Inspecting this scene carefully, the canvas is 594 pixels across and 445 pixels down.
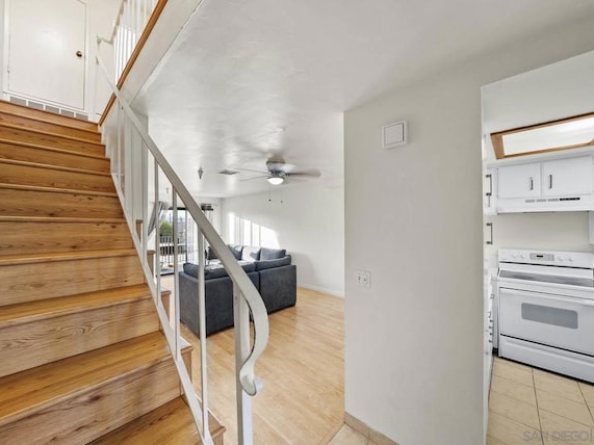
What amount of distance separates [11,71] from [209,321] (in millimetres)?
3974

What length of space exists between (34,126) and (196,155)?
1.42 meters

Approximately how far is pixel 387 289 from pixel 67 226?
2.04 m

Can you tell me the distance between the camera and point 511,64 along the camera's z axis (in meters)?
1.20

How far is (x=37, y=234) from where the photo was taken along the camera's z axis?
1422 millimetres

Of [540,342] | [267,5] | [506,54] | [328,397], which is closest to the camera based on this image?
[267,5]

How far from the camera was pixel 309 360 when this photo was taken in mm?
2703

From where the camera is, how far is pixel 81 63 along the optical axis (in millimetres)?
3621

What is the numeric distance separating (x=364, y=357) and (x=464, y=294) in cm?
77

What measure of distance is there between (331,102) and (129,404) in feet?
6.25

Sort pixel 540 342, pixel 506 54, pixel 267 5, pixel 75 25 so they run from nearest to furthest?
1. pixel 267 5
2. pixel 506 54
3. pixel 540 342
4. pixel 75 25

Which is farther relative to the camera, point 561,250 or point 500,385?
point 561,250

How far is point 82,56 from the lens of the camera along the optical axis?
362 cm

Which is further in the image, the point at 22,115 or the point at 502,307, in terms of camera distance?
the point at 502,307

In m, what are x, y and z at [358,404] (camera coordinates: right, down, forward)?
(0.42, 1.25, 1.76)

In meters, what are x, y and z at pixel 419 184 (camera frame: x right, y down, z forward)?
(0.71, -0.22, 1.49)

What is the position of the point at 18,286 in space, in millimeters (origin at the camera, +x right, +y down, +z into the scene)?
(-1323, 303, 1166)

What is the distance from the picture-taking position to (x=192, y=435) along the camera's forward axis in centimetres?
100

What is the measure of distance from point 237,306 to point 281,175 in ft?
9.74

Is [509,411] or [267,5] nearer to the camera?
[267,5]

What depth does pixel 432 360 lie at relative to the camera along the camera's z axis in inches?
57.1

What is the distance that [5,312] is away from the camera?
1036mm

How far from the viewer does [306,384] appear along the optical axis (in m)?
2.29
